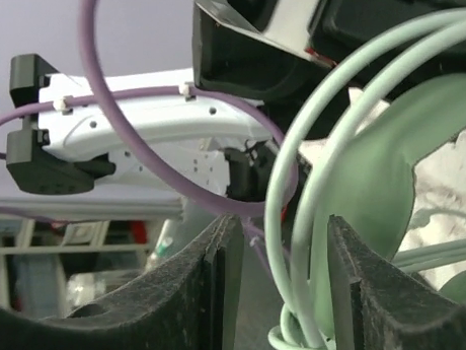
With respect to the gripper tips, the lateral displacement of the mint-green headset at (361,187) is 3 cm right.
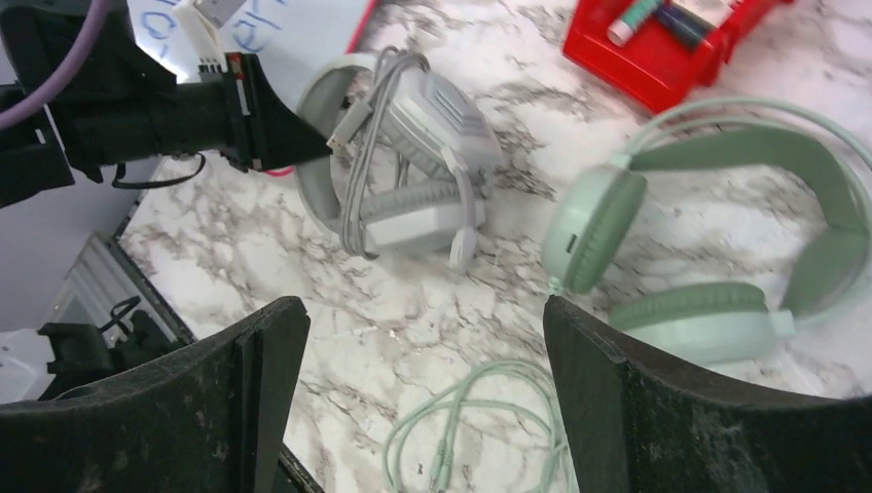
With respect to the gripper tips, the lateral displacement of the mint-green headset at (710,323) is 17 cm right.
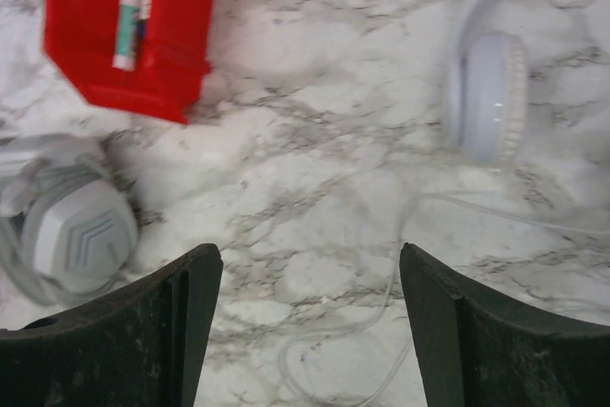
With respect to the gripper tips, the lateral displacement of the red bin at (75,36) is 22 cm left.
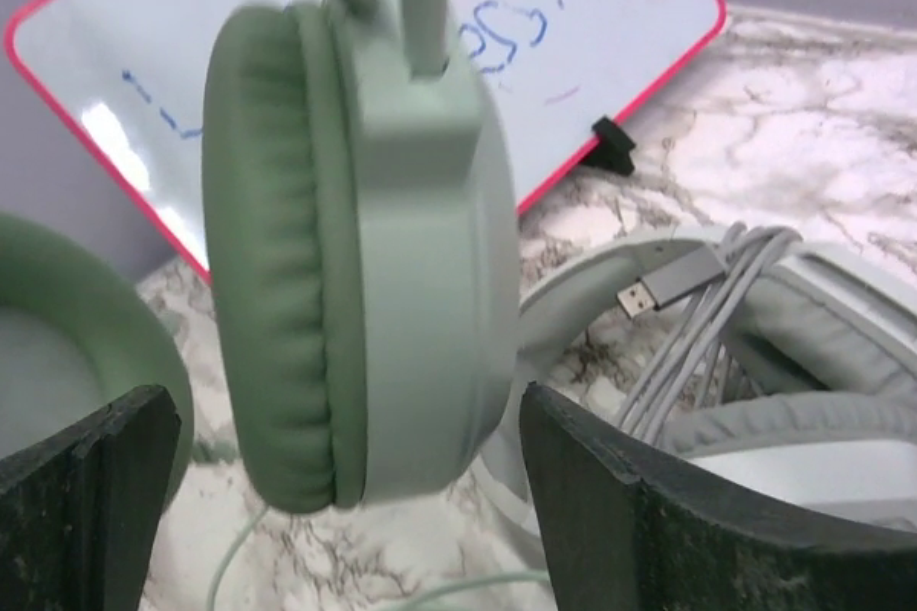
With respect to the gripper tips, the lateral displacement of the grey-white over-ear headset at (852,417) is 16 cm right.
